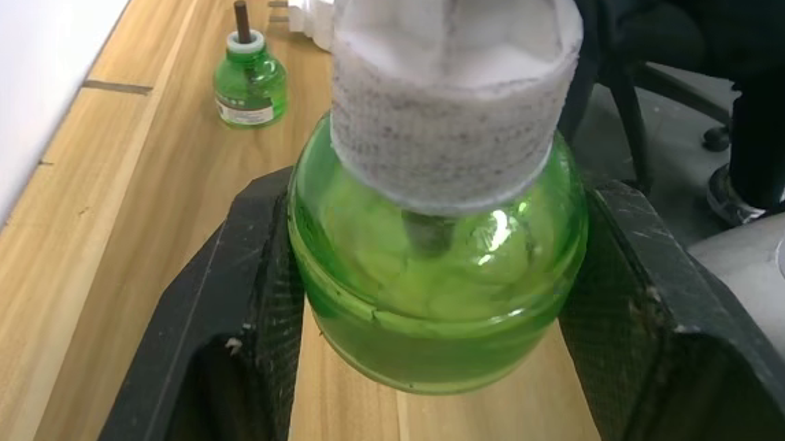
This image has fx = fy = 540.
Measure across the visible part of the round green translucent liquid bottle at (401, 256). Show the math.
True size ~ 3.7 cm
Opposite edges: (292, 246), (577, 273)
Size in the image = sqrt((577 - 292)**2 + (273 - 246)**2) = 286 px
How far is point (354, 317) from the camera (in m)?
0.068
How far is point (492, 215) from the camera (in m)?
0.062
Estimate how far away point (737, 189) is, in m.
0.981
